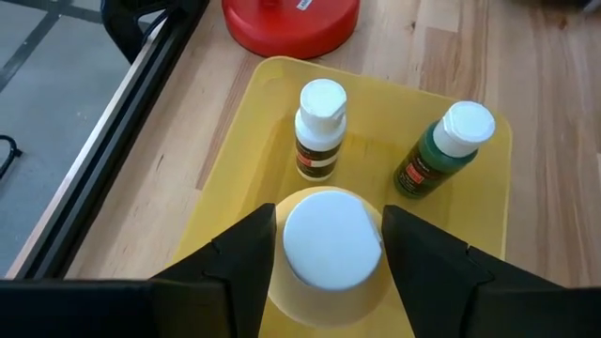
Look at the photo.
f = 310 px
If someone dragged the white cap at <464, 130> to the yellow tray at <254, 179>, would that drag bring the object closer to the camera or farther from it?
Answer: farther
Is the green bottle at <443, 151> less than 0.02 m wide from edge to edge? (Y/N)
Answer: N
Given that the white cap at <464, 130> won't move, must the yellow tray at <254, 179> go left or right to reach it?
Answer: right
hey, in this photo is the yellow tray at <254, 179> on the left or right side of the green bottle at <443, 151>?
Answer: left
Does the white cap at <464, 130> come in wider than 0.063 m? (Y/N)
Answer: N
